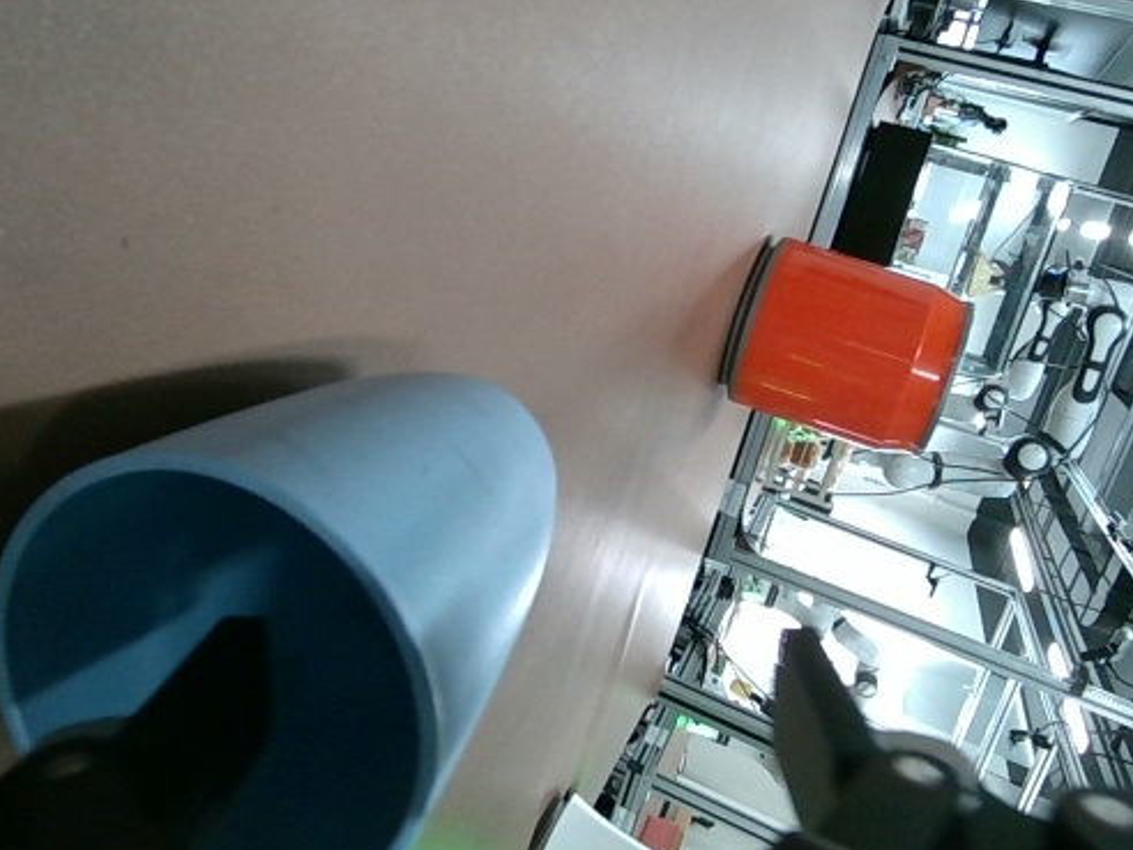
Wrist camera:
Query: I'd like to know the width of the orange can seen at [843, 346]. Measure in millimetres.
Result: 200 mm
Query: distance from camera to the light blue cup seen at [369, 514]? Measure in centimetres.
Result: 13.6 cm
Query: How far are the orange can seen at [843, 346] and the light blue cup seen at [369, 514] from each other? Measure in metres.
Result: 0.747 m
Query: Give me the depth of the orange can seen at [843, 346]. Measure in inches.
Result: 32.6 in
